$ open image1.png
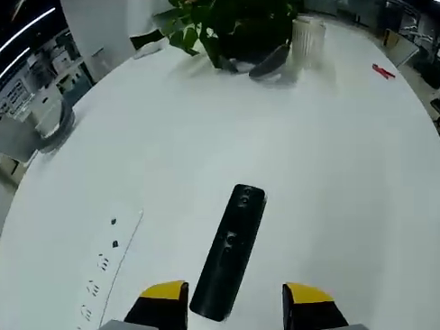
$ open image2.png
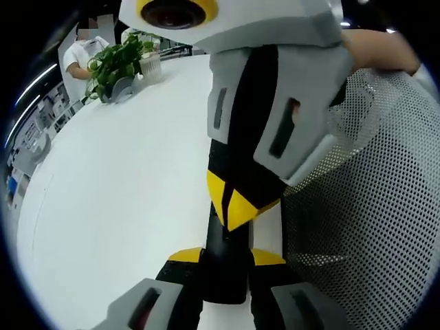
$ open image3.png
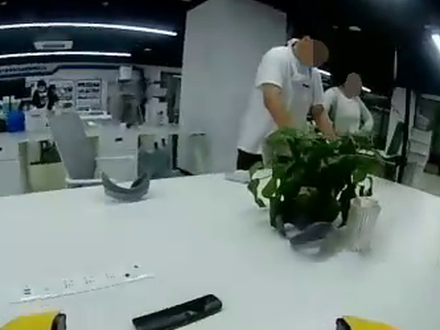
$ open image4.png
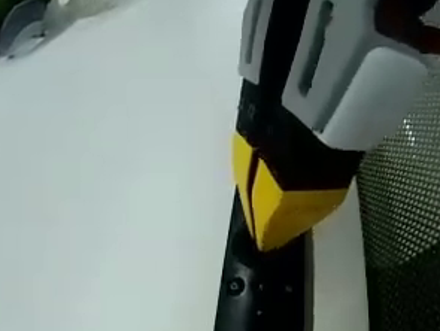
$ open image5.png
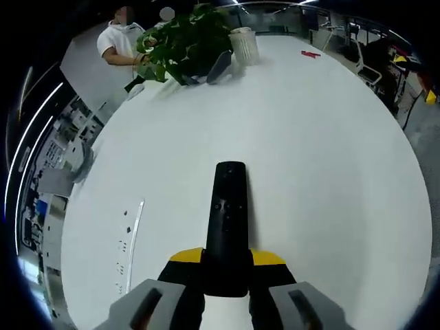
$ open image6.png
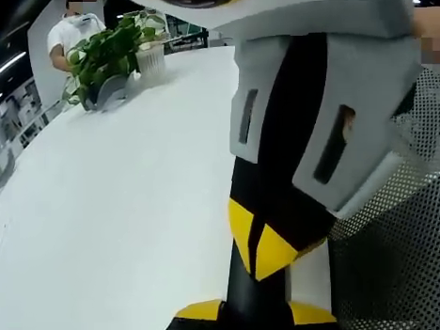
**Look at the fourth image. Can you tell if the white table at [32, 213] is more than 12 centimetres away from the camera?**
yes

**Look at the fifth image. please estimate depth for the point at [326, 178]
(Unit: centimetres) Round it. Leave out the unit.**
16

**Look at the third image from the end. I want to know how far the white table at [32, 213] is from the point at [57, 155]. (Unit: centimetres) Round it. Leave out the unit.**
6

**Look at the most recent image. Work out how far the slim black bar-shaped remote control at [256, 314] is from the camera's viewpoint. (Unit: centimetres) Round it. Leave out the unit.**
8

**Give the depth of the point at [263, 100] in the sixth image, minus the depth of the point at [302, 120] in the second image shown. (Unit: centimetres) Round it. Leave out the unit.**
3

